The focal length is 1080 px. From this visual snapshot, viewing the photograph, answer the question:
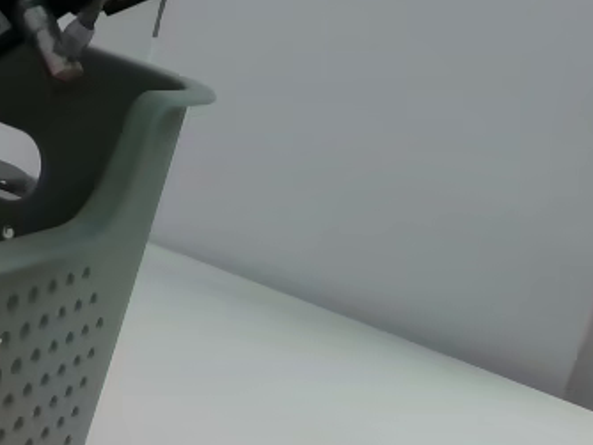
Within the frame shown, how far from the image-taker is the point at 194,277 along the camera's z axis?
2.764 feet

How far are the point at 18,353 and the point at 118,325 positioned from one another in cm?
7.0

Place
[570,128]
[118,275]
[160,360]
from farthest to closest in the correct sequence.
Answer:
[570,128]
[160,360]
[118,275]

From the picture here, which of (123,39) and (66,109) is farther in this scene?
(123,39)

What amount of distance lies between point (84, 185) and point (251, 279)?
523 millimetres

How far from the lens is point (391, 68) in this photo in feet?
2.786

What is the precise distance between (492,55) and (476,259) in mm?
160

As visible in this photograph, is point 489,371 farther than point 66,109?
Yes

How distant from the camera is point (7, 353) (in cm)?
27.3

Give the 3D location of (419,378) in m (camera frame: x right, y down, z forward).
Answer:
(0.086, 0.109, 0.757)

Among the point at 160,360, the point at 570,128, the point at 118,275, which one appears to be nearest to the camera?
the point at 118,275

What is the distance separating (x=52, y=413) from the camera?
31.8cm

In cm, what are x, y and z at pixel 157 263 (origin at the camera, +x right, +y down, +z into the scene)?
(-11.0, 3.2, 85.2)

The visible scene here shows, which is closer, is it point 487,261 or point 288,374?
point 288,374

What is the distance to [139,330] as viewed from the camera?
0.691m

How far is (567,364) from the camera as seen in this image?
85.9cm

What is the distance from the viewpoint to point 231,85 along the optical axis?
880mm

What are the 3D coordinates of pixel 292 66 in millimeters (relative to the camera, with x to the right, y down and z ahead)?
(-4, -125, 866)

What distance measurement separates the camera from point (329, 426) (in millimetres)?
627

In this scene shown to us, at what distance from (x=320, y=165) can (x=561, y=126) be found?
0.190 m

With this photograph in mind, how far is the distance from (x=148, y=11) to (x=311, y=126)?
0.163m

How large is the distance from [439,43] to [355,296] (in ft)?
0.705

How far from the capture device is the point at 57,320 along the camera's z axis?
29.6 cm
